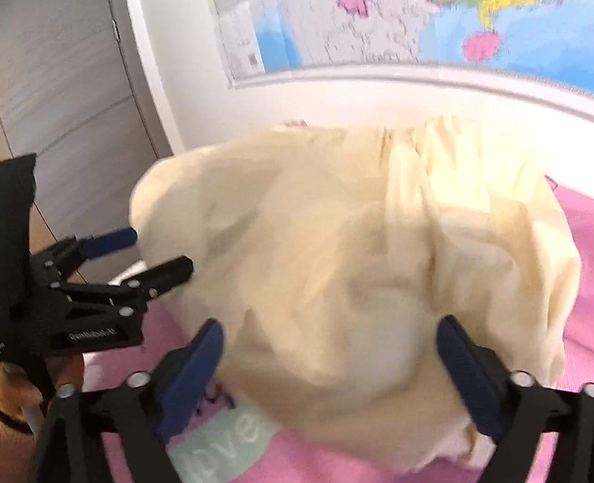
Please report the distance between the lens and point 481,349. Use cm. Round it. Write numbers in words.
seven centimetres
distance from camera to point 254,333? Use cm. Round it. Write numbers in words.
thirteen centimetres
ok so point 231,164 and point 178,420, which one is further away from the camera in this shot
point 231,164
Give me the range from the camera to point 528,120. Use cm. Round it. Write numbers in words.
sixteen centimetres
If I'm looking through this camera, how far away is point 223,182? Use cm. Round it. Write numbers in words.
twenty-four centimetres
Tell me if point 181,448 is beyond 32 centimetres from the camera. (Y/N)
N
